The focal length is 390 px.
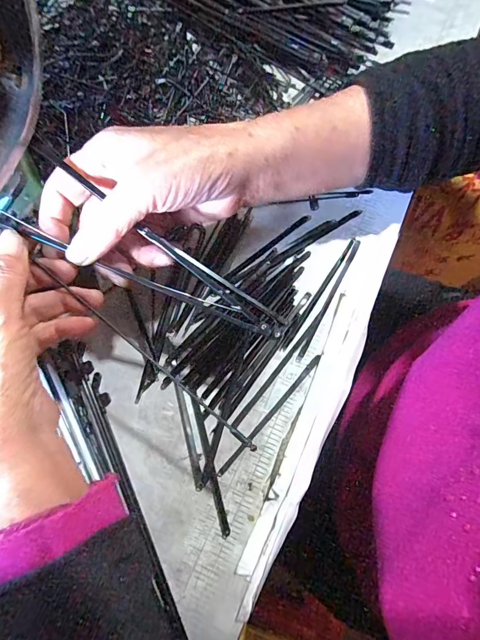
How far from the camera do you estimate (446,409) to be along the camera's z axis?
0.245 meters

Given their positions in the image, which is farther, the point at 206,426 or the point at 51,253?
the point at 206,426

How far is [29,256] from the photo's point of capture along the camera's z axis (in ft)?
0.708

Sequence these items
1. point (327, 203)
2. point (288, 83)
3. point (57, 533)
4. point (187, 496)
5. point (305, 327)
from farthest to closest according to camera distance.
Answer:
point (288, 83) > point (327, 203) > point (305, 327) > point (187, 496) > point (57, 533)

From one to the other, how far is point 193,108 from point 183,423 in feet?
0.797

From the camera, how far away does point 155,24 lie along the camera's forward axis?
33.8 cm

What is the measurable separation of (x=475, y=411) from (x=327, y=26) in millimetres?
319

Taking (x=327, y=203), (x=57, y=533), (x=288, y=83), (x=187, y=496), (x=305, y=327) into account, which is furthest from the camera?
(x=288, y=83)

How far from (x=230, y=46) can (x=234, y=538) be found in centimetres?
37.4

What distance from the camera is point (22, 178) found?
0.278 metres

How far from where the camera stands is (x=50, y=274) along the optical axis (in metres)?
0.218

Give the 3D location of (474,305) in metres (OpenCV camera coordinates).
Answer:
(0.153, -0.009, 0.259)

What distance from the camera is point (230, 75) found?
32.9 cm

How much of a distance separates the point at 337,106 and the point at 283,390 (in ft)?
0.588

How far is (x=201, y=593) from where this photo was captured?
22.8 cm

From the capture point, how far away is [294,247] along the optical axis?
292mm

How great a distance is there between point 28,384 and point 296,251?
19.6 centimetres

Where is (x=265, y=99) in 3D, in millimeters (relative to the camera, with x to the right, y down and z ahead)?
(21, -181, 326)

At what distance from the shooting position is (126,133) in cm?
21.2

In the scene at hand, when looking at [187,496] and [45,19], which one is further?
[45,19]

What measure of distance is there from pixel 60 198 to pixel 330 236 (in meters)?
0.186

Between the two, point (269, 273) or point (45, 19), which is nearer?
point (269, 273)

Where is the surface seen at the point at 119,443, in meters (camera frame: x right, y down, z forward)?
(-0.077, 0.079, 0.251)
